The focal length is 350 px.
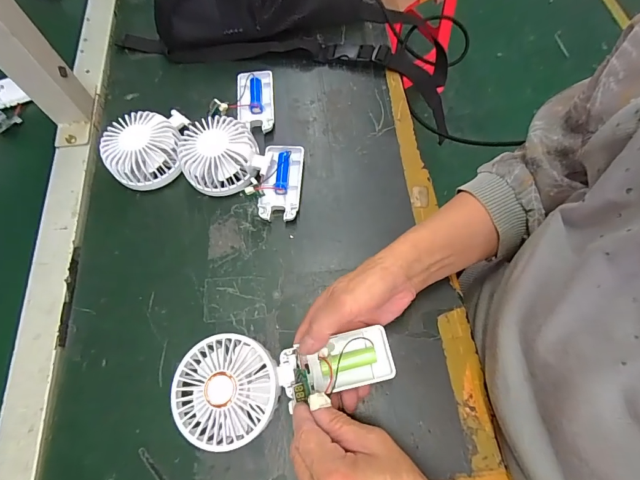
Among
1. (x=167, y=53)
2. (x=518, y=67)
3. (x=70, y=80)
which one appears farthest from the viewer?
(x=518, y=67)

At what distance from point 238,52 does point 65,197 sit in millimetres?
285

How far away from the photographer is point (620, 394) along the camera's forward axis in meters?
0.204

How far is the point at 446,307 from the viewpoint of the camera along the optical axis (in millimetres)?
349

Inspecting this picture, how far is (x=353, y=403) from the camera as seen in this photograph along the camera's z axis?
29.6 cm

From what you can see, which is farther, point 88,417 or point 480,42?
point 480,42

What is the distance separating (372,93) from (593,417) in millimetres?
394

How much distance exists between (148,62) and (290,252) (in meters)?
0.348

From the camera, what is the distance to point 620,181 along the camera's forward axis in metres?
0.211

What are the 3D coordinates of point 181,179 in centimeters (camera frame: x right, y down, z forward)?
(-16.1, -7.0, 40.9)

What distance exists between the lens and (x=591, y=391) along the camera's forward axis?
216mm

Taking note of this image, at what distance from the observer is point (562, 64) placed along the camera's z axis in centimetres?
141.4

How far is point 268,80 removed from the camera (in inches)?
17.99

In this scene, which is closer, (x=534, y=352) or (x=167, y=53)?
(x=534, y=352)

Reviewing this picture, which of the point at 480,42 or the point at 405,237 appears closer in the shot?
the point at 405,237

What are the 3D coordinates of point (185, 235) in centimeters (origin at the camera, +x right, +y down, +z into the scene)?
(-15.0, -0.5, 39.5)

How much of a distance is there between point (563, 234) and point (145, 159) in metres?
0.399

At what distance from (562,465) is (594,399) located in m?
0.055

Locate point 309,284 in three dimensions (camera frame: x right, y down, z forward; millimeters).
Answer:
(-10, 46, 364)

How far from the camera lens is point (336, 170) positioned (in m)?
0.415

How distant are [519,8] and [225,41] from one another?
1.539m

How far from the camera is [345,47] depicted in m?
0.472

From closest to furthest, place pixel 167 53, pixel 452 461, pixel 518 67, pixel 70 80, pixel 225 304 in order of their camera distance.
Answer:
pixel 452 461 → pixel 225 304 → pixel 70 80 → pixel 167 53 → pixel 518 67
